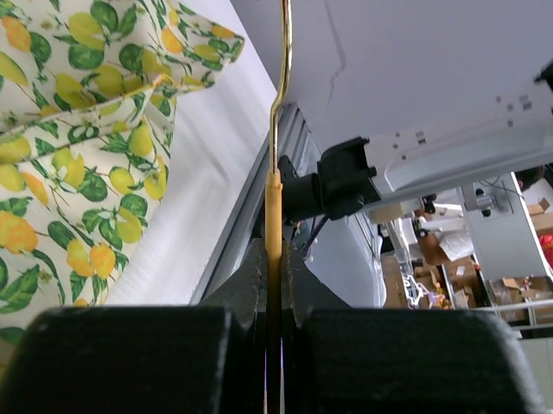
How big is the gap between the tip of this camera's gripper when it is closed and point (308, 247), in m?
0.41

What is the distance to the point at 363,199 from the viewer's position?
0.43 metres

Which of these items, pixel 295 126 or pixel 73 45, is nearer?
pixel 73 45

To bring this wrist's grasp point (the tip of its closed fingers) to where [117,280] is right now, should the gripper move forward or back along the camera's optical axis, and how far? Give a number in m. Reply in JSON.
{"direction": "forward", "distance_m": 0.070}

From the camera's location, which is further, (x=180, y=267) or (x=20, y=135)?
(x=180, y=267)

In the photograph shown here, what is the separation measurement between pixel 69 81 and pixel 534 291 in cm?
475.4

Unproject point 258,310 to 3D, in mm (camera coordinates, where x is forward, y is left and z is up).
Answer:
(78, 4, -25)

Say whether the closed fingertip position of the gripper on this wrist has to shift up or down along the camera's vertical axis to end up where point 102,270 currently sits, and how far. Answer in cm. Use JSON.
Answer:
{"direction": "down", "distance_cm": 2.5}

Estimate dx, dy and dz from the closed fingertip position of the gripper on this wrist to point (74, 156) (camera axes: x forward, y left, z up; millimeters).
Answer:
(51, 119, 45)

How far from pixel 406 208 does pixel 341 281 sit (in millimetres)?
526

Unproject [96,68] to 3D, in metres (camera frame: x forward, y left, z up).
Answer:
(0.252, 0.135, 0.100)

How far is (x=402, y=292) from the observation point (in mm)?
1186

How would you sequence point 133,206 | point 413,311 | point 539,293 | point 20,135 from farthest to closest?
1. point 539,293
2. point 133,206
3. point 20,135
4. point 413,311

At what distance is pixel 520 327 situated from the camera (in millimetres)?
3867

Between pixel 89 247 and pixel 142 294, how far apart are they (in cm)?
6.6

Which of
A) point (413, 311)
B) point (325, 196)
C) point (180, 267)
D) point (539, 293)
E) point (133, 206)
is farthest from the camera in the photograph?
point (539, 293)

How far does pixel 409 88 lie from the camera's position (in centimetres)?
68.3

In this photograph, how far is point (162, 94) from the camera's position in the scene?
295 mm

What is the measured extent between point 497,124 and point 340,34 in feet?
1.29

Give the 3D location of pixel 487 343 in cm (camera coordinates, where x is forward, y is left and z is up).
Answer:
(3.2, -2.0, -1.4)

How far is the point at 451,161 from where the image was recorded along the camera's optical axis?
38.3 cm

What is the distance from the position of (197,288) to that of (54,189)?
6.20 inches

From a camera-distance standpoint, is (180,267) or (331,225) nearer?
(180,267)

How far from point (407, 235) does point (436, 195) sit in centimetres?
21.1

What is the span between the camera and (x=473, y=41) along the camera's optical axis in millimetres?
615

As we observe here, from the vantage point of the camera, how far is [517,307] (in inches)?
146.75

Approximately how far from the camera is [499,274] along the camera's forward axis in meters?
1.02
